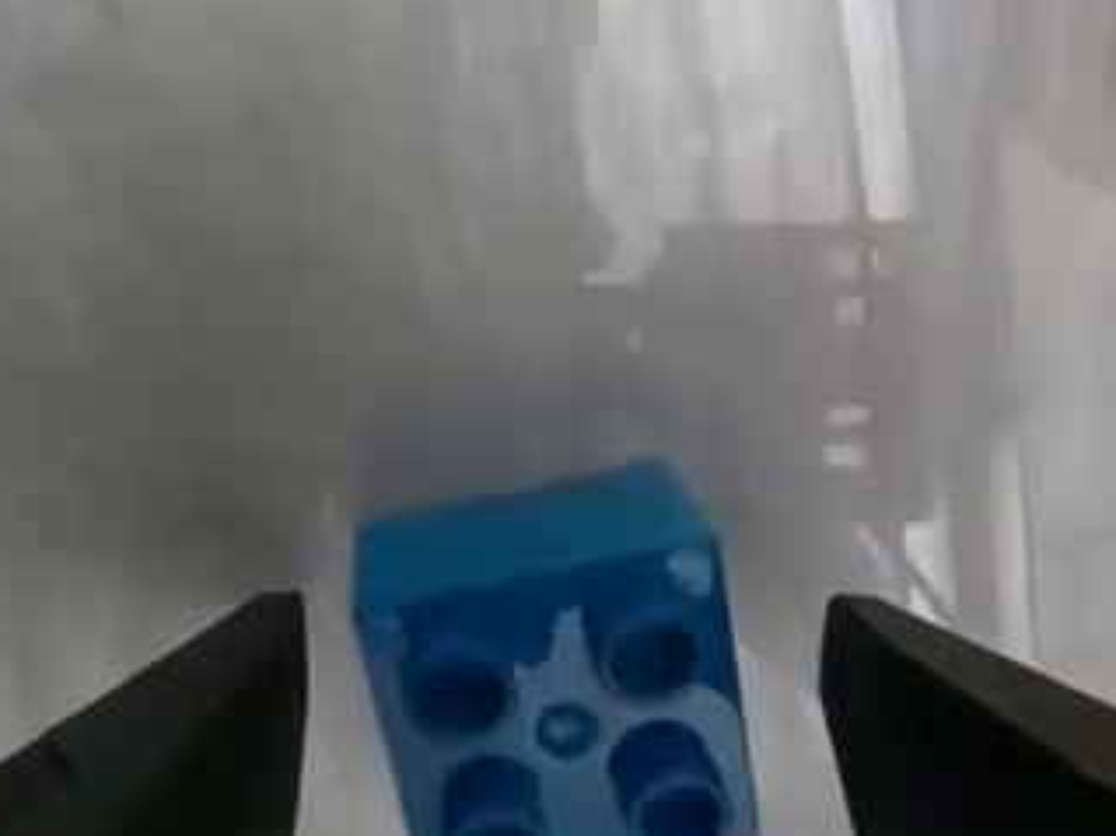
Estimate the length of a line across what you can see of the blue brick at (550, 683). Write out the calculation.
Real size ≈ 3.2 cm
Edges: (378, 719), (731, 647)
Size in pixels = sqrt((731 - 378)^2 + (719 - 647)^2) = 360 px
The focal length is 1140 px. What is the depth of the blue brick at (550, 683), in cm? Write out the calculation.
Distance = focal length * real size / size in pixels = 1140 * 3.2 / 360 = 10.1 cm
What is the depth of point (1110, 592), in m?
0.12
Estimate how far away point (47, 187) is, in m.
0.10
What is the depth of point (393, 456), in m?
0.11
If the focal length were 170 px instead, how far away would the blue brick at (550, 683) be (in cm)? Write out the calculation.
Distance = focal length * real size / size in pixels = 170 * 3.2 / 360 = 1.5 cm
